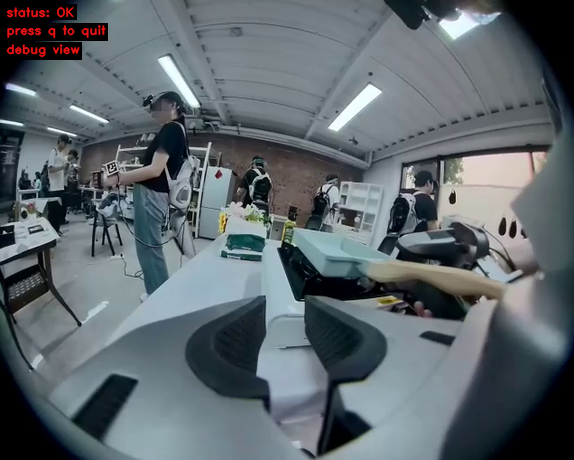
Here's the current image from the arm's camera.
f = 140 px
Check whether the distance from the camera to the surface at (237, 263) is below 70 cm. Yes.
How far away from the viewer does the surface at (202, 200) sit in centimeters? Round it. Roughly 253 cm.
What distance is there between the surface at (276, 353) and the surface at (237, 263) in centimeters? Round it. Roughly 30 cm.
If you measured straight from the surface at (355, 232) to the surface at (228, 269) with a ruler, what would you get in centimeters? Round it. Roughly 334 cm.
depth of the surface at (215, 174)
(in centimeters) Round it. Roughly 248 cm.
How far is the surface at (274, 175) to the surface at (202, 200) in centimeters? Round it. Roughly 178 cm.
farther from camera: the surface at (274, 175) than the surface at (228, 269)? Yes.
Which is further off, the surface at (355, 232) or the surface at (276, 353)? The surface at (355, 232).
